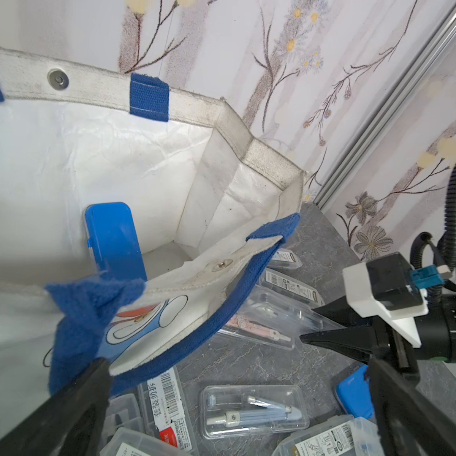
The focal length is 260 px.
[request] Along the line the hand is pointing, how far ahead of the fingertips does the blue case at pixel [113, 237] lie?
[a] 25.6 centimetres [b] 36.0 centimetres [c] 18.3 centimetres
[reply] [c] 18.3 centimetres
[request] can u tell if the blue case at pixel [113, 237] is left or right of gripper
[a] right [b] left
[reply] [b] left
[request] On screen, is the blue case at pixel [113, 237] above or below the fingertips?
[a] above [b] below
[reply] [a] above
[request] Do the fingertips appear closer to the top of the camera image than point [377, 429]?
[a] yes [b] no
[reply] [a] yes
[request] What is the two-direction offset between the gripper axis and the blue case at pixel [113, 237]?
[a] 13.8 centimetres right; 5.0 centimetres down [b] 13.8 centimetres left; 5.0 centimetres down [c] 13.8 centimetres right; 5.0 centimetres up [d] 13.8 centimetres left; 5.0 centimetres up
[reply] [b] 13.8 centimetres left; 5.0 centimetres down
